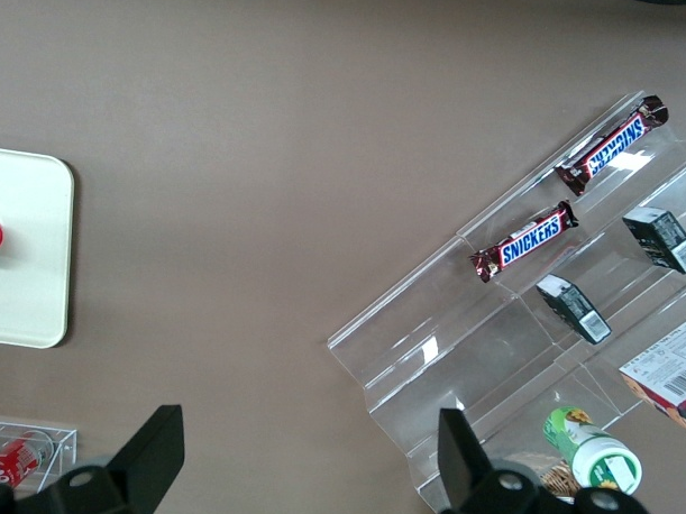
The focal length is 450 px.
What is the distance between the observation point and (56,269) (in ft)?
2.01

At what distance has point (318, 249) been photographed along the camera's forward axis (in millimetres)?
601

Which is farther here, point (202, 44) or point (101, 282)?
point (101, 282)

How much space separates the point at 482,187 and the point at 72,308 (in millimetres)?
580

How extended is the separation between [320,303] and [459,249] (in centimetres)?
20.0

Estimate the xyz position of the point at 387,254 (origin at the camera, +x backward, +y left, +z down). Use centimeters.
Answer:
(-59.9, -6.0, -0.4)

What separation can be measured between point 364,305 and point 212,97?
1.108 ft

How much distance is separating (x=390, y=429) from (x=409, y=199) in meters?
0.32

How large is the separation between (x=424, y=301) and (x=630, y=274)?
0.27 metres

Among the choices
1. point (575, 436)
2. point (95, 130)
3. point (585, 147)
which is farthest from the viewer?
point (95, 130)

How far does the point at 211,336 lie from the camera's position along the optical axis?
619mm

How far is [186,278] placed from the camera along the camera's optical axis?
0.61 meters

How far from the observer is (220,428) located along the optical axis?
637 millimetres

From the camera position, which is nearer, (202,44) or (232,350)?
(202,44)

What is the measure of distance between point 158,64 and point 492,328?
55.7 cm

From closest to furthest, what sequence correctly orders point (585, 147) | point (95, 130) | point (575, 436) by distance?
point (575, 436), point (585, 147), point (95, 130)

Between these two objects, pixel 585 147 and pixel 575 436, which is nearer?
pixel 575 436

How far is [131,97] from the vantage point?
58.1cm

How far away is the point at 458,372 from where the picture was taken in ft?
2.01

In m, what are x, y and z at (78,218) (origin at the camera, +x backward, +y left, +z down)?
(-0.605, 0.355, -0.052)

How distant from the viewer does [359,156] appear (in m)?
0.58

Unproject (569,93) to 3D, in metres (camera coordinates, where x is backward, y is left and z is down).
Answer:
(-0.567, -0.289, -0.208)

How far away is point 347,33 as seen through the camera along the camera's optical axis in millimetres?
561
